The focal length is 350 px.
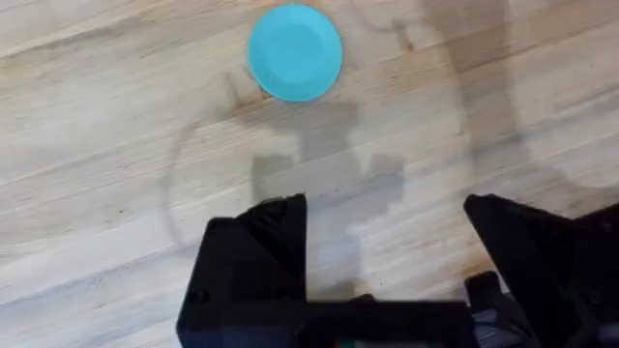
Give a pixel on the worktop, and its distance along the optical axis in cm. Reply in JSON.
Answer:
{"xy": [97, 193], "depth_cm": 43.4}

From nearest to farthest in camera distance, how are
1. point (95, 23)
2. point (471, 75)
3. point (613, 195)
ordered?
point (95, 23)
point (471, 75)
point (613, 195)

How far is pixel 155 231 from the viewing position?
1.462 feet

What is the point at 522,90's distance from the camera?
1.540ft

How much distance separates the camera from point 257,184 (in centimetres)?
45.1

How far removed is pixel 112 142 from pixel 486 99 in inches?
18.86

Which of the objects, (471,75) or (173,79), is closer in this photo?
(173,79)

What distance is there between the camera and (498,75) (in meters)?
0.464

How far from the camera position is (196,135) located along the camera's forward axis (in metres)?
0.438

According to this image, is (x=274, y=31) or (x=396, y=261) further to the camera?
(x=396, y=261)

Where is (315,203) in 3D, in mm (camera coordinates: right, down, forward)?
(12, 34, 461)

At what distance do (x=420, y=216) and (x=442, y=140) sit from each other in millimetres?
105

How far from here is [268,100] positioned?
441mm

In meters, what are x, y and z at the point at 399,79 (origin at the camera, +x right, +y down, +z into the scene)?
(0.120, -0.126, 0.453)

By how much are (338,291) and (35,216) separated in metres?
0.392

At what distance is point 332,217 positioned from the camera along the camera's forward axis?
465mm

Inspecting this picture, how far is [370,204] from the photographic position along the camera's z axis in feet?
1.535

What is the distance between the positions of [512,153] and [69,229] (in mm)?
582
